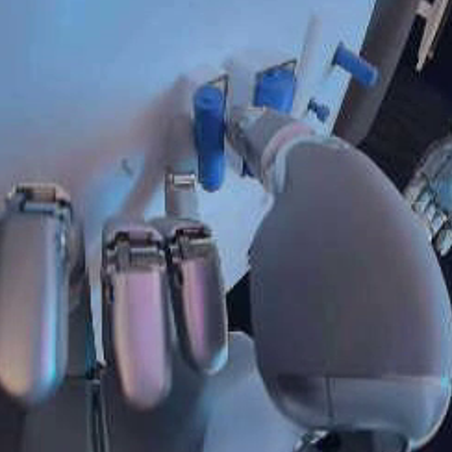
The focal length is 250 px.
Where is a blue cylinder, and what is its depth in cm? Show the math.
Location: (206, 100)
Edges: (208, 86), (208, 189)
Size in pixels = 189 - 86 = 103 px
Physical size ~ 5.1 cm
Depth = focal length * physical size / size in pixels = 250 * 5.1 / 103 = 12.4 cm
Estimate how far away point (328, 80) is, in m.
0.241
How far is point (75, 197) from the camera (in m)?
0.105
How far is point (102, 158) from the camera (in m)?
0.108
